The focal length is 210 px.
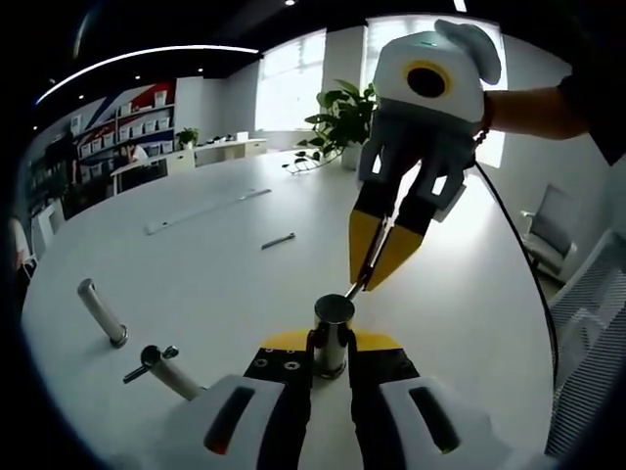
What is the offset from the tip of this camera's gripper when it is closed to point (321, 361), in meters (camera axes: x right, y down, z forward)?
(-0.007, 0.021, 0.001)

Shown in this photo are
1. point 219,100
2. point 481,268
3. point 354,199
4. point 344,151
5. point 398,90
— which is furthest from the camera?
point 219,100

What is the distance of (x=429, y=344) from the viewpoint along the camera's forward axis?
0.474 feet

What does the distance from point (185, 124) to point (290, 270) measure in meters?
5.60

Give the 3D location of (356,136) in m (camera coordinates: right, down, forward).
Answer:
(0.101, -0.342, 0.633)

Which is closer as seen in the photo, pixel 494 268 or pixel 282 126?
pixel 494 268

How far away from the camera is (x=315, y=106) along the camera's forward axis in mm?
2848

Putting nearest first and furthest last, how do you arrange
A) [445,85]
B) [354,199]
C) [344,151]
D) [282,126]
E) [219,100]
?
[445,85] → [354,199] → [344,151] → [282,126] → [219,100]

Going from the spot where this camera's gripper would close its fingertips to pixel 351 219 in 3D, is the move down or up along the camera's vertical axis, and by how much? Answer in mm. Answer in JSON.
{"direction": "up", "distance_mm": 71}

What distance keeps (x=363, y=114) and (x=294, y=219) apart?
529 millimetres

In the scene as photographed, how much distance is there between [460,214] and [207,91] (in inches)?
237.41

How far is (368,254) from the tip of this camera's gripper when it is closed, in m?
0.06

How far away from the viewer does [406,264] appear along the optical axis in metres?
0.25

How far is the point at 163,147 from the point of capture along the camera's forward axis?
334.6cm

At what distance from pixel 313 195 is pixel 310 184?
0.301 feet

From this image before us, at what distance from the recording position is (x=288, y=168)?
2.283 ft

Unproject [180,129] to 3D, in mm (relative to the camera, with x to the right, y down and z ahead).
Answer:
(-3544, -2635, 3579)

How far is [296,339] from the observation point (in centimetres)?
9.4

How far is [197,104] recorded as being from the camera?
3.64 meters

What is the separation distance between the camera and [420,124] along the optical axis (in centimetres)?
12.6

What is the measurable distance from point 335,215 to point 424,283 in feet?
0.65

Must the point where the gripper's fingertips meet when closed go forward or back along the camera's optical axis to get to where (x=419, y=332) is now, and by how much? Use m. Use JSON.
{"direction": "forward", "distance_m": 0.041}

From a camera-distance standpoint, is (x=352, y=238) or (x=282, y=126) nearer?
(x=352, y=238)

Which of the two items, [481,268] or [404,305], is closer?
[404,305]

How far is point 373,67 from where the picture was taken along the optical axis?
1997 millimetres

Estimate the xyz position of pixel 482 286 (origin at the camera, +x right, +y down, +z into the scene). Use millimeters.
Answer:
(202, 62, 208)

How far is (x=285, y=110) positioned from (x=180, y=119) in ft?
9.33
